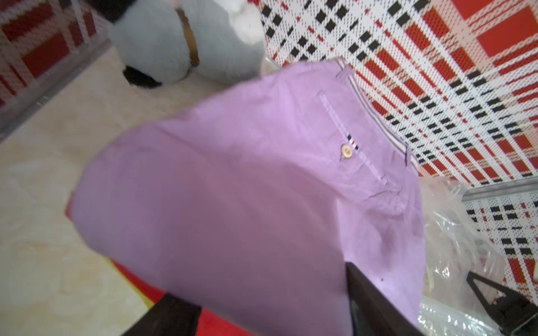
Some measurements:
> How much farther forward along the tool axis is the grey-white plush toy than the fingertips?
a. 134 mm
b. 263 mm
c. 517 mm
b. 263 mm
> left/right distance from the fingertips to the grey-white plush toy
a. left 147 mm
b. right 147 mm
a. left 147 mm
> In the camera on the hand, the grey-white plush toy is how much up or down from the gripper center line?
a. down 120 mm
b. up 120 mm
b. up 120 mm
